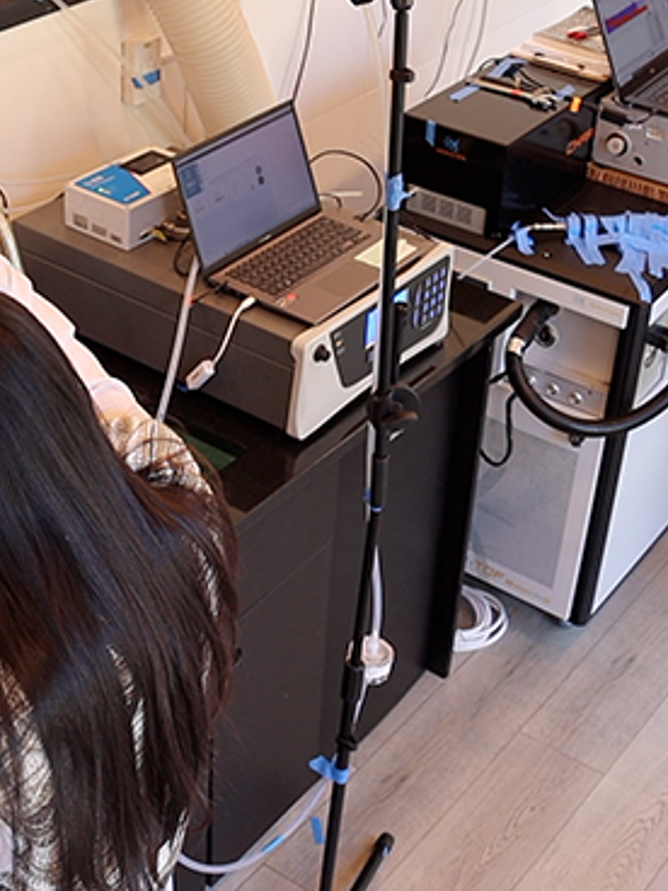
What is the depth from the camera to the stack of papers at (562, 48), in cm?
278.1
